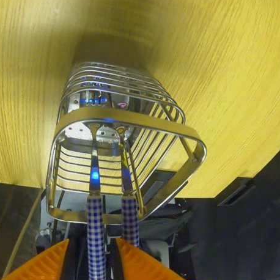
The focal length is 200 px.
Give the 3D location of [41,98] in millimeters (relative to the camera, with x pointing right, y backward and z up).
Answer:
(-93, -176, 49)

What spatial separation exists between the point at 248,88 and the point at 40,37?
227 millimetres

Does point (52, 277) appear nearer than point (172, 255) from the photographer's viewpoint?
Yes

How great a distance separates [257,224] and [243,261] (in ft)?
0.690

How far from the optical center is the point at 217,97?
21.5 cm

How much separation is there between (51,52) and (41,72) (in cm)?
2.5

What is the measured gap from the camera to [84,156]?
0.240 meters

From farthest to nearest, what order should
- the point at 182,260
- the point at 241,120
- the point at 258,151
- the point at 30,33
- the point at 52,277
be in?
the point at 182,260
the point at 258,151
the point at 241,120
the point at 30,33
the point at 52,277

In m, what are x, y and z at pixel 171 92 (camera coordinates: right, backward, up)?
(0.034, -0.202, 0.056)

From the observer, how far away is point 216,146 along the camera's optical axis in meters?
0.273

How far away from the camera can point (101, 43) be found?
154 mm

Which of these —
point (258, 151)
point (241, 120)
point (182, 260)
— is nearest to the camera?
point (241, 120)

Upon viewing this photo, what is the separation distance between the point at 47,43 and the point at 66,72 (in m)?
0.036

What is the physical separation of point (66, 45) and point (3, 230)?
0.420 meters

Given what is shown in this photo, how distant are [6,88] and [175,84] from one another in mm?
166

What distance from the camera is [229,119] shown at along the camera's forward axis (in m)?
0.242

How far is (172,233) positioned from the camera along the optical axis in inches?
41.69

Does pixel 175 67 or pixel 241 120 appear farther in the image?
pixel 241 120

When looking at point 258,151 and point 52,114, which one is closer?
point 52,114

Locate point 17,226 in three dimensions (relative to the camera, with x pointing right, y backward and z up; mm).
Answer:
(-267, -346, -220)

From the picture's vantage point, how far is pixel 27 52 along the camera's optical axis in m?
0.141

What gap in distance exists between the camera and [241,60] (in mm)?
184

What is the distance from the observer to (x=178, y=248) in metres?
0.968
